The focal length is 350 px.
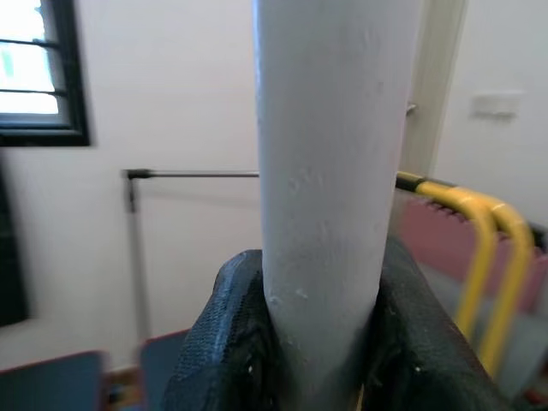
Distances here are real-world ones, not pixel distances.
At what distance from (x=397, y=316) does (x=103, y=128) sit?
3.286ft

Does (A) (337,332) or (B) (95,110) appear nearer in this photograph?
(A) (337,332)

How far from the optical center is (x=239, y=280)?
66mm

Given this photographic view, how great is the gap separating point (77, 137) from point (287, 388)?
3.282 ft

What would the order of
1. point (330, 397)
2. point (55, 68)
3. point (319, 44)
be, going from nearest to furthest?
point (319, 44), point (330, 397), point (55, 68)

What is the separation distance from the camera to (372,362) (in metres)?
0.067

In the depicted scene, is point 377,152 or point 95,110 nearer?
point 377,152

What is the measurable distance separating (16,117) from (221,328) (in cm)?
104.6

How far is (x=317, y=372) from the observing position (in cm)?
6.9

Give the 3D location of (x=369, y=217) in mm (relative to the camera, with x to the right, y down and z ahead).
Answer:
(16, 3, 59)

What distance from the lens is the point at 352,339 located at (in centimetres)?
6.8

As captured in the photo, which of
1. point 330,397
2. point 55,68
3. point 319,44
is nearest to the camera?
point 319,44

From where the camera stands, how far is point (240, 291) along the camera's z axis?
64mm

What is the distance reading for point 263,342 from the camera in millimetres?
61

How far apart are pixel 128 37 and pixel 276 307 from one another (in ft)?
3.239

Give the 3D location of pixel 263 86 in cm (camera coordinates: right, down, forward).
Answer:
(-0.2, -2.0, 6.1)

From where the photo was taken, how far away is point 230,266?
0.081 metres

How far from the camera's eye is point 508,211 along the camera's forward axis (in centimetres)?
88.0

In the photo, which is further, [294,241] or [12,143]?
[12,143]

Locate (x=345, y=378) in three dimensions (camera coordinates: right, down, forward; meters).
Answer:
(0.015, 0.037, 0.072)

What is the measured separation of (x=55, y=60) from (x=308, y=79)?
39.71 inches

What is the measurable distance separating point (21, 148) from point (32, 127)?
0.060 metres

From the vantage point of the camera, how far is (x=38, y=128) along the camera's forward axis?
0.870 metres
